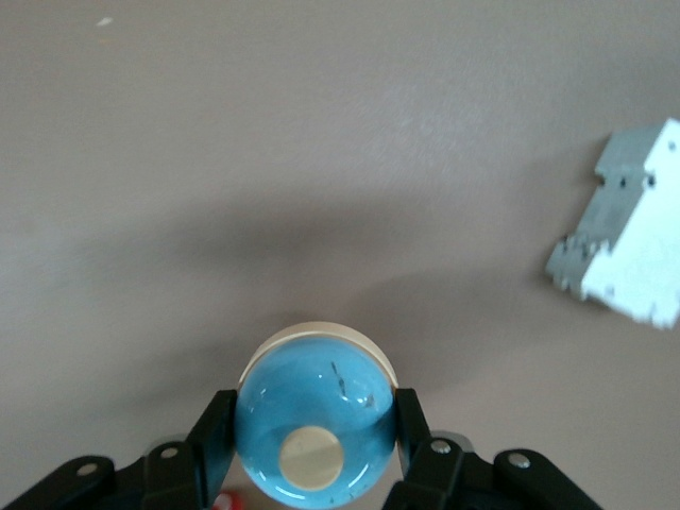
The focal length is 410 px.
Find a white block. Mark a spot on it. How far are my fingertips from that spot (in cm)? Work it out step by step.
Where the fingertips would meet: pixel (315, 406), depth ≈ 16.4 cm
White block: pixel (622, 256), depth ≈ 16.7 cm
Ahead = object depth - fingertip depth = 16.7 - 16.4 = 0.3 cm
Right of the fingertips ≈ 12.6 cm
Down from the fingertips ≈ -6.0 cm
Distance = √(ahead² + right² + down²) = √(0.3² + 12.6² + (-6.0)²) = 14.0 cm
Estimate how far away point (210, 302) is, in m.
0.213
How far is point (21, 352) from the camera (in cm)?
22.1
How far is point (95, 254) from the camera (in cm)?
21.0
